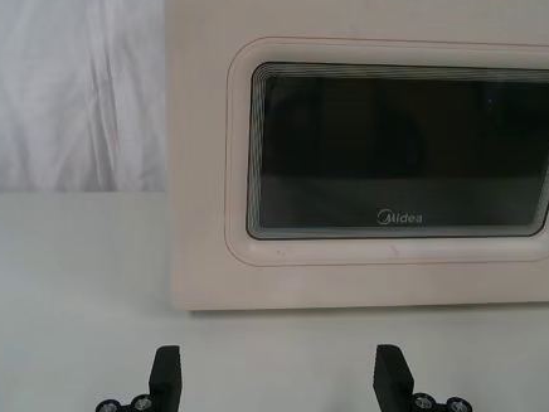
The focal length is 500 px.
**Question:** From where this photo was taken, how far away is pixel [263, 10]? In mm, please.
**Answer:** 293 mm.

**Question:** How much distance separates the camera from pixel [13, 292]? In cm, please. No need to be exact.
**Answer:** 42 cm.

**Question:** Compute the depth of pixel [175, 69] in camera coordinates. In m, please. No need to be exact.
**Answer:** 0.30 m.

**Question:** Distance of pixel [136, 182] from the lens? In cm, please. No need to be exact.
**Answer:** 70 cm.

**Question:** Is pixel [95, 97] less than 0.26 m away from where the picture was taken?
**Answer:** No.

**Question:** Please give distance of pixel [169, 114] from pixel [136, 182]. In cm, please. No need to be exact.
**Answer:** 41 cm.

